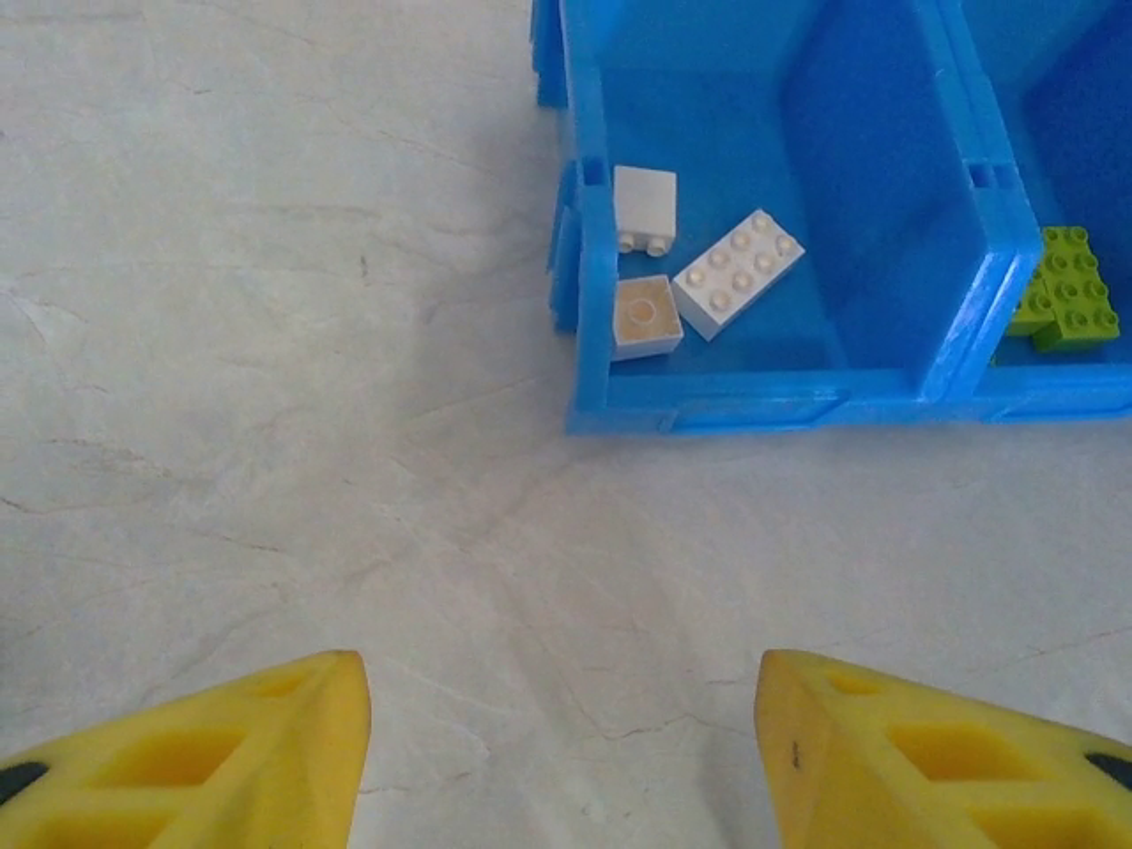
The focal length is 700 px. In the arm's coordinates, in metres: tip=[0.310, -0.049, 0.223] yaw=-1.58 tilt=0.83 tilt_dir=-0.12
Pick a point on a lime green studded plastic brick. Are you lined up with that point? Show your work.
Lime green studded plastic brick: pixel (1086, 322)
Where the gripper would land if lowered straight down: (501, 696)
Gap right in the picture ~ 0.284 m
Gap up in the picture ~ 0.168 m
Picture right, in the arm's axes = (cos(yaw), sin(yaw)) = (cos(-1.58), sin(-1.58)) = (-0.009, -1.000)
Picture up, in the arm's axes = (-sin(yaw), cos(yaw)) = (1.000, -0.009)
Move = gap right * picture right + gap up * picture up = 0.284 * (-0.009, -1.000) + 0.168 * (1.000, -0.009) = (0.165, -0.286) m
New position = tip + move = (0.310, -0.049) + (0.165, -0.286) = (0.475, -0.335) m
Distance to move = sqrt(0.165**2 + (-0.286)**2) = 0.330 m
Lined up (within 0.02 m)? 0.330 >= 0.02, so no
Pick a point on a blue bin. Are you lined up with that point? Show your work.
Blue bin: pixel (846, 119)
Where the gripper would land if lowered straight down: (501, 696)
Gap right in the picture ~ 0.157 m
Gap up in the picture ~ 0.252 m
Picture right, in the arm's axes = (cos(yaw), sin(yaw)) = (cos(-1.58), sin(-1.58)) = (-0.009, -1.000)
Picture up, in the arm's axes = (-sin(yaw), cos(yaw)) = (1.000, -0.009)
Move = gap right * picture right + gap up * picture up = 0.157 * (-0.009, -1.000) + 0.252 * (1.000, -0.009) = (0.251, -0.159) m
New position = tip + move = (0.310, -0.049) + (0.251, -0.159) = (0.561, -0.208) m
Distance to move = sqrt(0.251**2 + (-0.159)**2) = 0.297 m
Lined up (within 0.02 m)? 0.297 >= 0.02, so no
